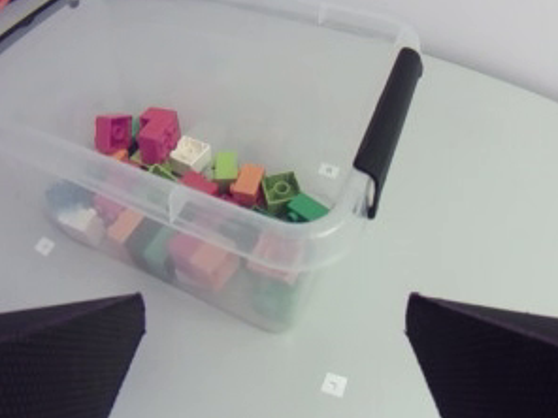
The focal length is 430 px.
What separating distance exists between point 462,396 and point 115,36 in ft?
1.26

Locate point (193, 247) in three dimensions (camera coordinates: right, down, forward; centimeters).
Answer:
(-4.8, 2.2, 23.4)

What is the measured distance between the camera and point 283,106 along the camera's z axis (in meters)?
0.34

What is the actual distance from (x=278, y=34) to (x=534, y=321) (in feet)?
0.91

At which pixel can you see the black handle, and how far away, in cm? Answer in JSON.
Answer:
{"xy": [387, 119], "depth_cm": 19.1}

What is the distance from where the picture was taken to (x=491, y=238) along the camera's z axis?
1.196 feet

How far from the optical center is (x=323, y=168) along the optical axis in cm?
36.5

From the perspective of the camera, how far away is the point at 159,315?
32.3 centimetres

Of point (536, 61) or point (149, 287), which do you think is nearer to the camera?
point (149, 287)

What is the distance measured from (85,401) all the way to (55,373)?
0.043 ft

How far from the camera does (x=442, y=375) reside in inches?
3.35

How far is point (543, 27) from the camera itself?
44.5cm

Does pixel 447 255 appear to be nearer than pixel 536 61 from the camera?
Yes

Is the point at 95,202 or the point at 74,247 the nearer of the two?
the point at 95,202

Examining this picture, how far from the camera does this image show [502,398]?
0.204 feet

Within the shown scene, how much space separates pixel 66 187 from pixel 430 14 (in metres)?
0.49

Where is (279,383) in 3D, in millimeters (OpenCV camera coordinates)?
(1, 126, 292)

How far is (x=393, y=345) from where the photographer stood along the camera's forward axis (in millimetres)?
308
